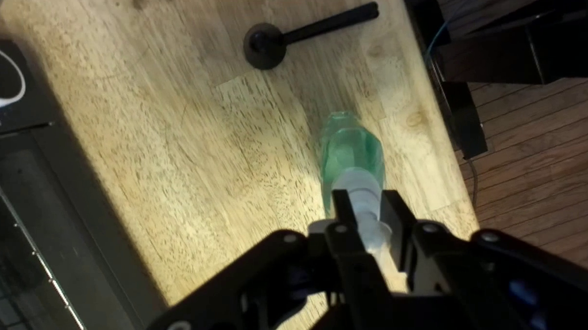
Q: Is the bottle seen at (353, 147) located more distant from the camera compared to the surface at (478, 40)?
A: No
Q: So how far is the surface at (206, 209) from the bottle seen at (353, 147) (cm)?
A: About 17.8 cm
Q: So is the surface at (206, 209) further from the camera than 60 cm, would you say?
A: No
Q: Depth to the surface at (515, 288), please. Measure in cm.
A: About 10.8 cm
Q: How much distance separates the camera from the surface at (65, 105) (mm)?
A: About 323 mm
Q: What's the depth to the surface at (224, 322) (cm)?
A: About 8.5 cm
